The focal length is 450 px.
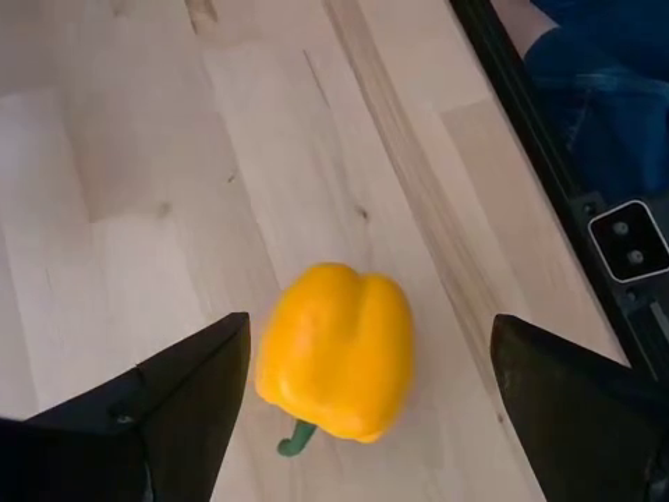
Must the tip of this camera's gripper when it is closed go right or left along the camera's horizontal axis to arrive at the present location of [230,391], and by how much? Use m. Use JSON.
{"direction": "left", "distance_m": 0.031}

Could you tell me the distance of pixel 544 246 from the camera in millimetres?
289

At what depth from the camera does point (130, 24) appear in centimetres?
30.6

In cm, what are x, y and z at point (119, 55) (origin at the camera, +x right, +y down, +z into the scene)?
(-14.3, -13.0, 29.8)

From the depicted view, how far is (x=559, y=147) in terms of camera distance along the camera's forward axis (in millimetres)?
302

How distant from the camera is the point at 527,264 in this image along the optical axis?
285 millimetres

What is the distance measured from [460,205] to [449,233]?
2.1cm

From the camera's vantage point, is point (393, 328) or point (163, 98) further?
point (163, 98)

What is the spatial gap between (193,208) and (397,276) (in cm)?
13.1

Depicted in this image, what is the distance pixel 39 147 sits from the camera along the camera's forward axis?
275mm

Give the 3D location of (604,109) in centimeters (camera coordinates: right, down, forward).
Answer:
(19.5, -10.2, 32.5)

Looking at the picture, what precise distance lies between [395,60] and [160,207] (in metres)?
0.188

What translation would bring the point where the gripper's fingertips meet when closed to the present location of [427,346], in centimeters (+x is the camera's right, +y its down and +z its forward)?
(4.5, 3.6, 15.5)

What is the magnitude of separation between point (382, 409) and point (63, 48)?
303 mm

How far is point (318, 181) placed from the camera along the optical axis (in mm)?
286

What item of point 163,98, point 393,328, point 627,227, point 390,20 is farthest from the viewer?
point 390,20

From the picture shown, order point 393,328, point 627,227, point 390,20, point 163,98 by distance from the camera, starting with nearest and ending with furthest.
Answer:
point 393,328
point 627,227
point 163,98
point 390,20

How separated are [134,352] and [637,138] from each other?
36.4cm

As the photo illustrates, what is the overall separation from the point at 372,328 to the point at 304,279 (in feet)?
0.126

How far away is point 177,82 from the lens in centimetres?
29.7

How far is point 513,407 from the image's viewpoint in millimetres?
95

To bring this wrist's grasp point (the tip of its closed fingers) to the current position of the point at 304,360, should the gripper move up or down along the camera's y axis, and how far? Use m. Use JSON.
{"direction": "down", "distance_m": 0.026}

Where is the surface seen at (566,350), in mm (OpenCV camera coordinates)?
(43, 19, 83)

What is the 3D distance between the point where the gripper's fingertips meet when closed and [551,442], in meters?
0.043

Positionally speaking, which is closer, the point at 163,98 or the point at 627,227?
the point at 627,227

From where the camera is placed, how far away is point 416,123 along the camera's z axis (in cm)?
30.5

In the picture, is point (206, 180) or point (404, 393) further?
point (206, 180)
